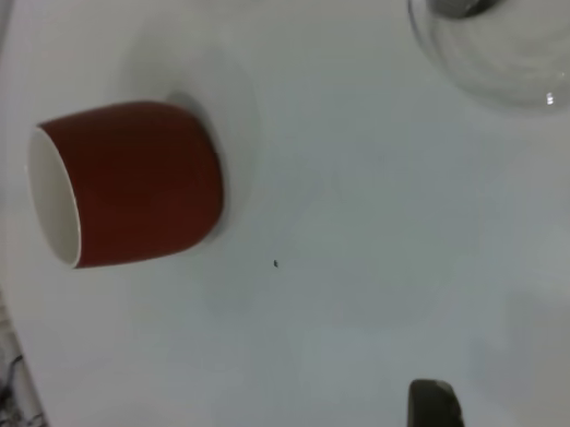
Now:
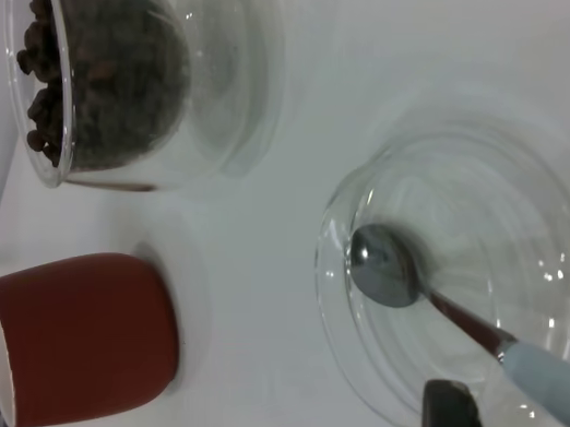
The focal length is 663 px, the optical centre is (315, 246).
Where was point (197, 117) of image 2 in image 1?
out of view
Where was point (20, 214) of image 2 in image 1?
[12, 133]
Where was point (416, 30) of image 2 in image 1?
out of view
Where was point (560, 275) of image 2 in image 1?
out of view
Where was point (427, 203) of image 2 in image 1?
out of view
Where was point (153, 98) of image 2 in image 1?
out of view
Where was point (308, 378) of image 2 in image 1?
[376, 146]
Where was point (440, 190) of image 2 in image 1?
out of view
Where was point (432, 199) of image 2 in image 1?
out of view
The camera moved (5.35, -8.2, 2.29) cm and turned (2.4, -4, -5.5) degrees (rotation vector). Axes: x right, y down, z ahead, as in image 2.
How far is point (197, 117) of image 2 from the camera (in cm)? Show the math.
In image 1: out of view, so can't triangulate
Estimated depth ≈ 31.8 cm
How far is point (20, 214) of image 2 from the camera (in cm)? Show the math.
In image 1: (12, 133)
Lens distortion: small
Corrected for the turn = (12, 133) rotated by (-2.4, 4, 5.5) degrees = (78, 139)
Parallax in y = 139 - 214 = -75 px
Pixels from centre = 139 - 246 = -107 px
Depth = (focal length × move down - pixels from centre × move ahead) / parallax = (663 × (-8.2) - (-107) × 2.29) / (-75) = (-5436.6 - (-245.03)) / (-75) = -5191.57 / (-75) = 69.2 cm
